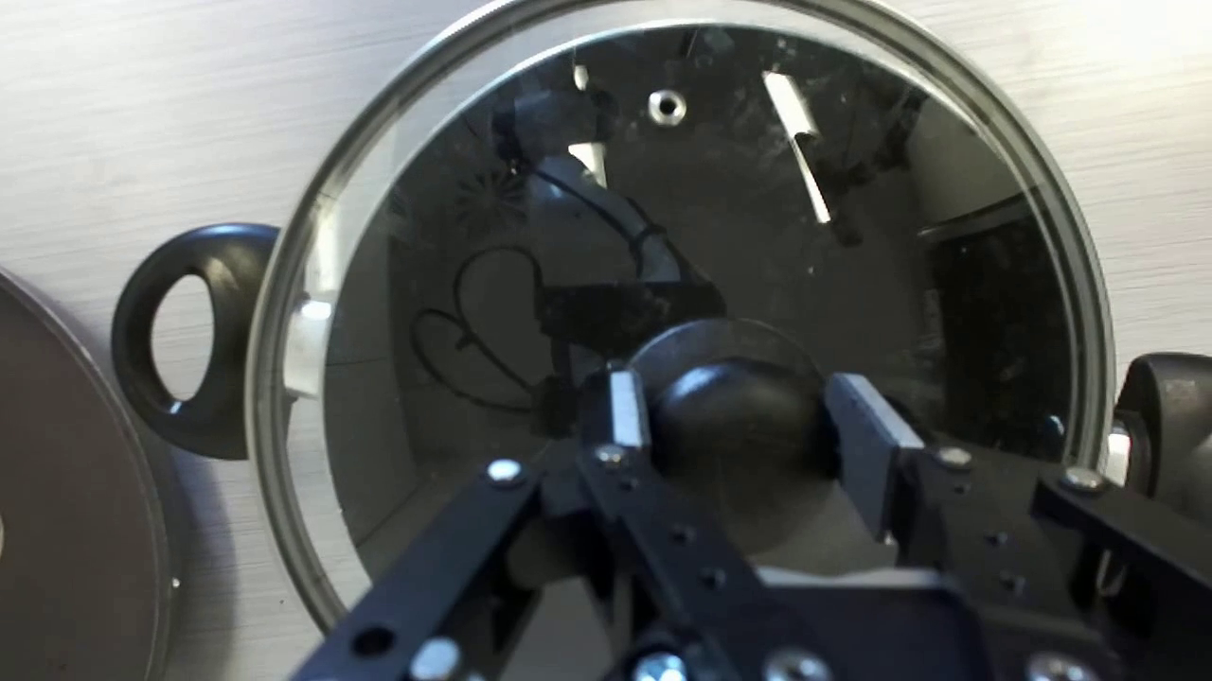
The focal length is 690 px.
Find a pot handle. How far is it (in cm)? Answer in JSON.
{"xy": [231, 312], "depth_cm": 23.5}
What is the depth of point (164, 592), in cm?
29.8
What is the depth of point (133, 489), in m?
0.332
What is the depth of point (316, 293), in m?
0.202
